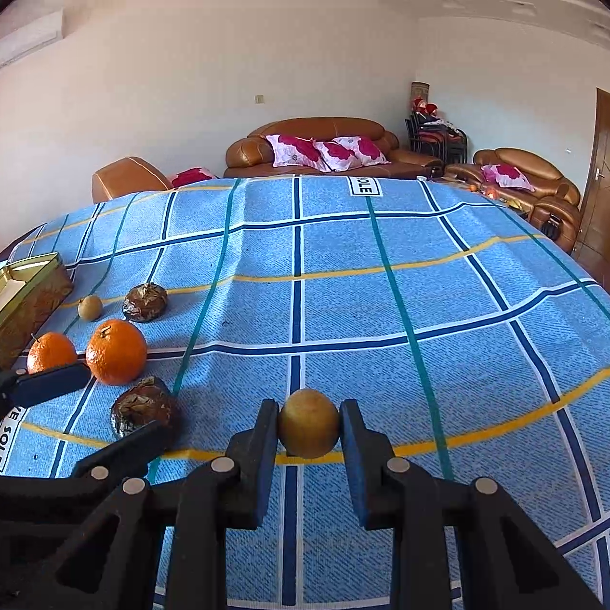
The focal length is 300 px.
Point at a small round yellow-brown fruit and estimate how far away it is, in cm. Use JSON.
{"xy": [308, 423], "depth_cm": 10.6}
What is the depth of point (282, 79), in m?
2.080
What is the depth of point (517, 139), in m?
2.290
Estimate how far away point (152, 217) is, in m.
0.308
